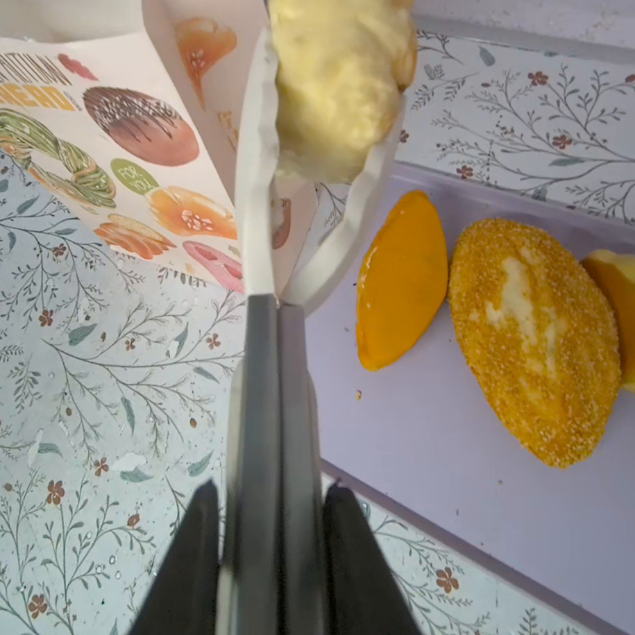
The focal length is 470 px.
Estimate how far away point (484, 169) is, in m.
0.446
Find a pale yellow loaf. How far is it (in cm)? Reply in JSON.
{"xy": [339, 24], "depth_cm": 12.7}
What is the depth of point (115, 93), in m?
0.246
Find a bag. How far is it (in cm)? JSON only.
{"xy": [77, 118], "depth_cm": 28.3}
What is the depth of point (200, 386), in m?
0.423
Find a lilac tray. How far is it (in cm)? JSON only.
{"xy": [515, 529], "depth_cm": 32.1}
